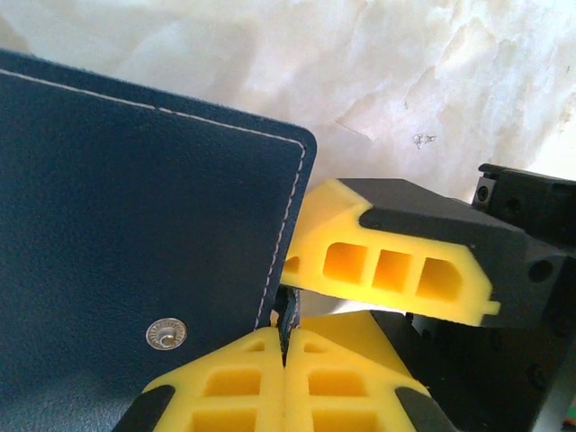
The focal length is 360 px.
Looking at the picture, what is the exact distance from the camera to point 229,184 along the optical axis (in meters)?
0.07

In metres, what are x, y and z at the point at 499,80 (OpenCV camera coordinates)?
(0.113, -0.072, 0.182)

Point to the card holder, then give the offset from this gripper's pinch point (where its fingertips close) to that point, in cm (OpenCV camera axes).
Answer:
(134, 226), offset (-3.0, -3.3, -2.4)

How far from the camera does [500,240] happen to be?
0.08 meters

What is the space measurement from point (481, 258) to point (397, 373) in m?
0.04

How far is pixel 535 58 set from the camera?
19.7cm

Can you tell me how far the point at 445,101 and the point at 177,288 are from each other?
146 millimetres

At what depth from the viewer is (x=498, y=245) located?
0.08 metres

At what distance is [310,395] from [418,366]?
0.07 m

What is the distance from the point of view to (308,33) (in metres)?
0.11

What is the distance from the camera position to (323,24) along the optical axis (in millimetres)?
109

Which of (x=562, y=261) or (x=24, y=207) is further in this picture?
(x=562, y=261)

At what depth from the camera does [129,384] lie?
0.08 metres

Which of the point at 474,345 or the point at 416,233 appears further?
the point at 474,345

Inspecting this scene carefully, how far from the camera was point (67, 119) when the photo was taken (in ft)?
0.19

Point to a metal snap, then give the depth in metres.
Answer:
[166,334], 0.082 metres

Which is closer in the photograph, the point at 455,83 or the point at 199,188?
the point at 199,188

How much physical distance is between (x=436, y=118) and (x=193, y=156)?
0.13 metres

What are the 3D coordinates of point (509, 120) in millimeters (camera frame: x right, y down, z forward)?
(133, -58, 204)
